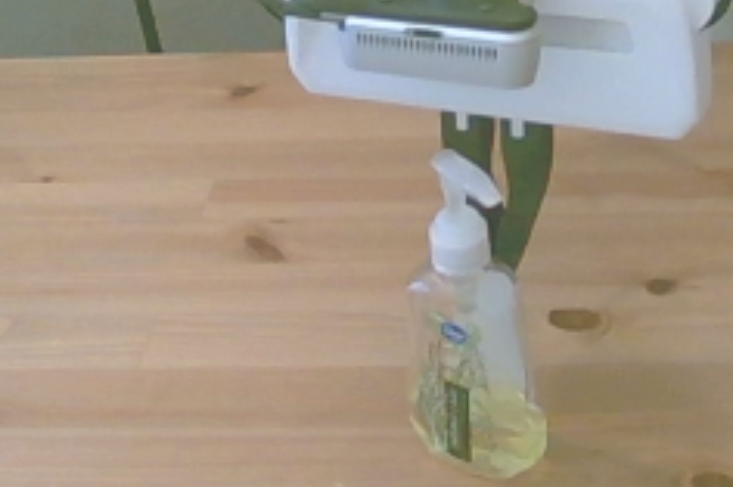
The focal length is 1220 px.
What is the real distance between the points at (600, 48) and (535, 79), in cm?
3.5
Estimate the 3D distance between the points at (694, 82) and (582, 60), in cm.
4.9
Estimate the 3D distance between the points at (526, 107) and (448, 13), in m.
0.054
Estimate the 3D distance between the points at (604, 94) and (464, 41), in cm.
6.7
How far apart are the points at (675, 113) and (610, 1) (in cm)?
5.6
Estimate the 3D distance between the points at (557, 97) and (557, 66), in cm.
1.5
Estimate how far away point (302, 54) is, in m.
0.579
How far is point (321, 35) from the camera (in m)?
0.572
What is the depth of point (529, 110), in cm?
55.1
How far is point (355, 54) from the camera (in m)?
0.570
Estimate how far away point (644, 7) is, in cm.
50.8
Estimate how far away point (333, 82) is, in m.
0.582
